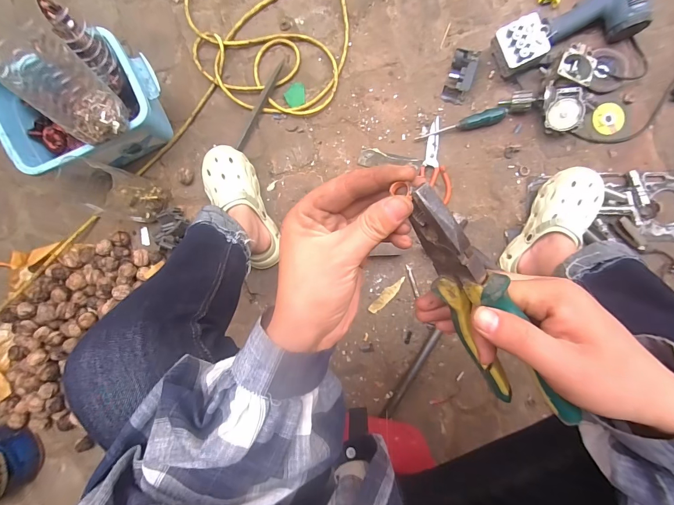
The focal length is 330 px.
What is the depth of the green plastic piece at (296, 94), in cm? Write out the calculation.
Edges: (295, 82), (295, 107)
Physical size across the view ≈ 5.6 cm
Size in pixels = 107 - 82 = 25 px
Depth = focal length * physical size / size in pixels = 330 * 5.6 / 25 = 73.9 cm
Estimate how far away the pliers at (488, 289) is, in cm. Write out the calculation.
Edges: (432, 188), (556, 415)
Physical size across the view ≈ 17.1 cm
Size in pixels = sqrt((556 - 432)^2 + (415 - 188)^2) = 259 px
Depth = focal length * physical size / size in pixels = 330 * 17.1 / 259 = 21.8 cm
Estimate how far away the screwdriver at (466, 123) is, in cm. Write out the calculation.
Edges: (414, 139), (505, 115)
Physical size across the view ≈ 20.0 cm
Size in pixels = sqrt((505 - 414)^2 + (139 - 115)^2) = 94 px
Depth = focal length * physical size / size in pixels = 330 * 20.0 / 94 = 70.2 cm
